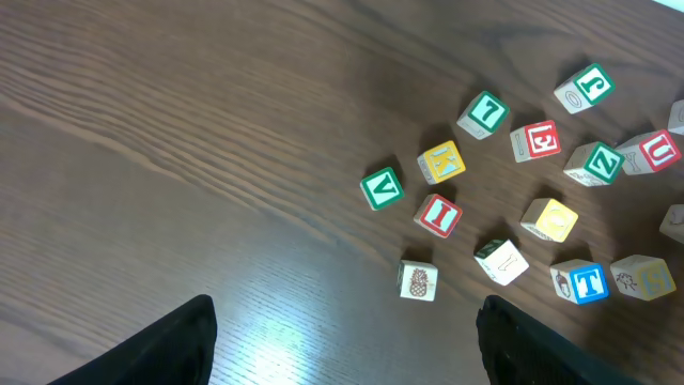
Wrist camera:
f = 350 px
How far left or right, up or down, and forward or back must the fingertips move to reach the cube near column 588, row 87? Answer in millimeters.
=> Right: 225 mm, up: 20 mm and forward: 257 mm.
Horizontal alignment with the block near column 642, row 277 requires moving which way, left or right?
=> Right.
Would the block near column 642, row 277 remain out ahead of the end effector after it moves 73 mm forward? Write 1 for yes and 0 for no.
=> 1
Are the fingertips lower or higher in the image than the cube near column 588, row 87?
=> Lower.
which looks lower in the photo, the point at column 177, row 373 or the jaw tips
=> The point at column 177, row 373.
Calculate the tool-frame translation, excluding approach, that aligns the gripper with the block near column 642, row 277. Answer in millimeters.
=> Right: 268 mm and down: 131 mm.
